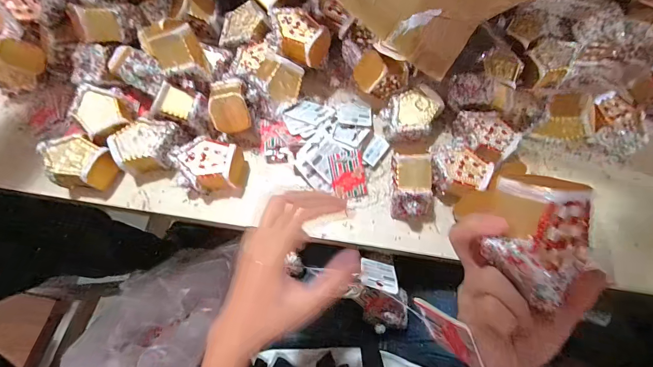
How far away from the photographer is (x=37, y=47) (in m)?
0.506

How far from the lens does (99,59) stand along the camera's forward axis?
1.530 ft

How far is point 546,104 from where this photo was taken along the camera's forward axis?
0.414 m

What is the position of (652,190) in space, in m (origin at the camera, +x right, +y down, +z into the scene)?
(0.431, 0.009, 0.406)

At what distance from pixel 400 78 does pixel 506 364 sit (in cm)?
36.1

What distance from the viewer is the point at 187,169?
1.341 ft

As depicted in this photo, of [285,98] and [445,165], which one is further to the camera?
[285,98]

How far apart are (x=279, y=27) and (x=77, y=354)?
2.394ft

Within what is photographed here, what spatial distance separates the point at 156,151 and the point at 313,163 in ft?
0.640

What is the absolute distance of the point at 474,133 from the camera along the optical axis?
0.411 metres

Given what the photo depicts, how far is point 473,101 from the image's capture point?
42.1cm

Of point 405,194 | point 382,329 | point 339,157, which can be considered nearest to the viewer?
point 405,194

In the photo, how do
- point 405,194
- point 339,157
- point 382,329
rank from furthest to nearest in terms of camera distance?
1. point 382,329
2. point 339,157
3. point 405,194

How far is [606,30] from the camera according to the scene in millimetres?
437

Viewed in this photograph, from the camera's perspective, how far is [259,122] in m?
0.466

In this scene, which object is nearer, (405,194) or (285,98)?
(405,194)

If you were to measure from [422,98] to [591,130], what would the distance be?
228mm

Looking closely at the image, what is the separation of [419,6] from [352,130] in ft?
0.550

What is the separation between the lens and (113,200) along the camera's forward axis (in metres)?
0.449

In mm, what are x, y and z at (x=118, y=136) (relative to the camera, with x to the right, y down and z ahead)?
(-259, -59, 430)

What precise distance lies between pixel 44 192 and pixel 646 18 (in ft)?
3.001

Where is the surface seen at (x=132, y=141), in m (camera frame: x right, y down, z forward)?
(-0.242, -0.054, 0.430)

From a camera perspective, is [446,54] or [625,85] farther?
[625,85]
